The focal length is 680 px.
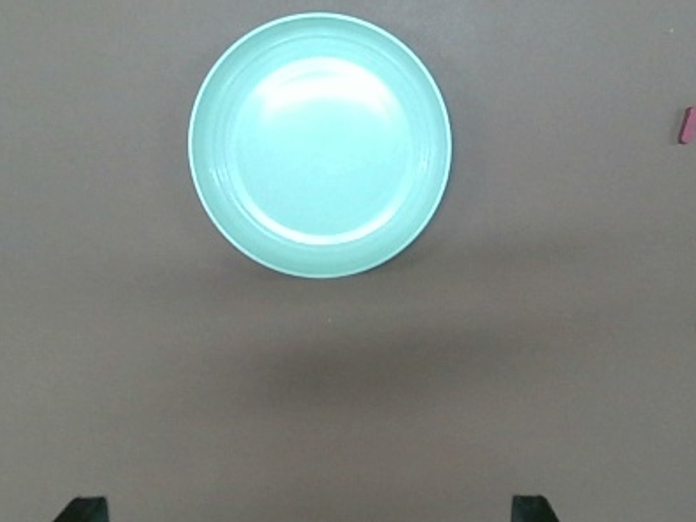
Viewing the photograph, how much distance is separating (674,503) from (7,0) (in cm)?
68.4

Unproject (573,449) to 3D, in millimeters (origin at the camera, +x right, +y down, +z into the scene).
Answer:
(192, 160, 578)

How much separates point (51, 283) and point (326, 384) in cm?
24.1

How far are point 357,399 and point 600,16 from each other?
1.177 feet

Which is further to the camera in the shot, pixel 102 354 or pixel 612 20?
pixel 102 354

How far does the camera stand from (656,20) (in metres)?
0.508

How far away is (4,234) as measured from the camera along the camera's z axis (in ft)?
1.821

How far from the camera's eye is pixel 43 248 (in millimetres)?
557

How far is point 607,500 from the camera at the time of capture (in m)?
0.587

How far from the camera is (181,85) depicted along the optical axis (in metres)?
0.527

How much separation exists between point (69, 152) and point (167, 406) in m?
0.225

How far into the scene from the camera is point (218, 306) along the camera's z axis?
22.14 inches

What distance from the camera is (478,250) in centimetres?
54.7

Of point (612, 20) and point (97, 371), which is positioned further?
point (97, 371)

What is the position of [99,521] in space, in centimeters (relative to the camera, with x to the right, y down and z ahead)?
(-5.3, 5.5, 14.5)

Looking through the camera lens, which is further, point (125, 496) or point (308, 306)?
point (125, 496)

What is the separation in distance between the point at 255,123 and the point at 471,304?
225 millimetres

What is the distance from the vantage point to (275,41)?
1.659ft

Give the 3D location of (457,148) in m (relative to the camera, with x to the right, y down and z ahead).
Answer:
(0.086, -0.088, 0.532)

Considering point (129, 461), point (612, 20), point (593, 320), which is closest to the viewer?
point (612, 20)

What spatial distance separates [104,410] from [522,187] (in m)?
0.396

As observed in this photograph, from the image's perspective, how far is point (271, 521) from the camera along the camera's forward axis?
60.0 centimetres

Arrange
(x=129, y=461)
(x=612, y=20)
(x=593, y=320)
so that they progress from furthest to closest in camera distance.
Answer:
(x=129, y=461), (x=593, y=320), (x=612, y=20)
